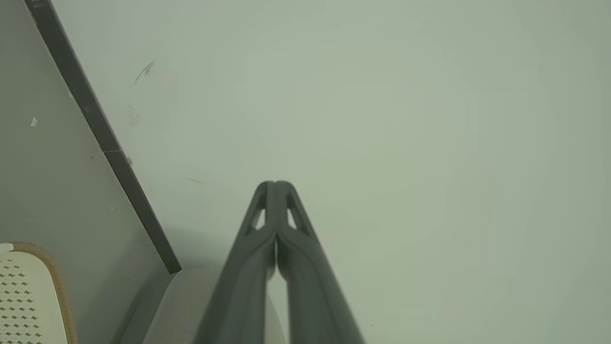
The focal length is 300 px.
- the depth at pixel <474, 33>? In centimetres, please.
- It's 45.9 cm away.
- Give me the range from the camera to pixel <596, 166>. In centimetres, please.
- That's 57.4 cm.
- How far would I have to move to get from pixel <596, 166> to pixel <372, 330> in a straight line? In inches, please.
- They're about 27.5 in apart.
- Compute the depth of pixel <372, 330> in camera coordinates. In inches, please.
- 37.5 in, roughly.
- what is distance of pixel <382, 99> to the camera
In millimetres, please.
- Depth: 534 mm.
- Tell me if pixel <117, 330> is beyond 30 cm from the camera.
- yes
